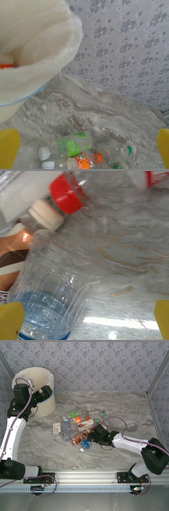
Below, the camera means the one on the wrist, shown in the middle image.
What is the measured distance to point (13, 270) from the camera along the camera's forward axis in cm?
12.8

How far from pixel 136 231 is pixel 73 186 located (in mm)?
68

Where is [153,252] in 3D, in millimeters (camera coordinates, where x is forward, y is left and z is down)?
(121, -62, -2)

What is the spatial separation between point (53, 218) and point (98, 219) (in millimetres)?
45

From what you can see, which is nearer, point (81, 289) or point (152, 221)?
point (152, 221)

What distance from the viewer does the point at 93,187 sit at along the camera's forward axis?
0.139 metres

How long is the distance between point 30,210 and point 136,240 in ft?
0.336

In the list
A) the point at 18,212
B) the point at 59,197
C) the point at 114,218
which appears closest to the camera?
the point at 59,197

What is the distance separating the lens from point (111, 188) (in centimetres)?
13.3

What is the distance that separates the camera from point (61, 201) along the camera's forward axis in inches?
4.23

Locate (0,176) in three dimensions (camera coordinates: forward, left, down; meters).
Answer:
(0.106, 0.065, -0.061)

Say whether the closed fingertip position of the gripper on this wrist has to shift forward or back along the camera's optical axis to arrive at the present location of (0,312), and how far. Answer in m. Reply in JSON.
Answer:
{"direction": "back", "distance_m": 0.017}

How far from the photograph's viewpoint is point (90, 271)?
143mm

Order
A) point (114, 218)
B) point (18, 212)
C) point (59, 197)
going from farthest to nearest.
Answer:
point (18, 212), point (114, 218), point (59, 197)

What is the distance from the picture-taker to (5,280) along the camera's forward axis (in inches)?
5.05

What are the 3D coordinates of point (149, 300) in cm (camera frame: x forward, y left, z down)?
(12.4, -6.0, 4.1)

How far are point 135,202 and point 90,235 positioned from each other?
5.3 centimetres

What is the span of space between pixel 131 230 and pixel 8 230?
15.5 cm

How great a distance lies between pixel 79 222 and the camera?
0.146 m

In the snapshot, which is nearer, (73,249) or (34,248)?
(34,248)

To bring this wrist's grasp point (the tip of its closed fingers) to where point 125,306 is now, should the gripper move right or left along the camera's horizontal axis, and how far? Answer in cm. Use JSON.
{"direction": "right", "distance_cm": 3.6}

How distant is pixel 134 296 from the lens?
0.421 ft

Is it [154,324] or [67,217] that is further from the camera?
[67,217]

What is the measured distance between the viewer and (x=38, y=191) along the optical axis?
14.9cm

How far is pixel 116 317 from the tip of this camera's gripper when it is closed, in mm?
57

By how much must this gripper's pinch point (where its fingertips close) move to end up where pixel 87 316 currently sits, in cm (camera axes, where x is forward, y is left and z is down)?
(5.2, 0.0, 2.9)

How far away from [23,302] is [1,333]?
0.054 metres
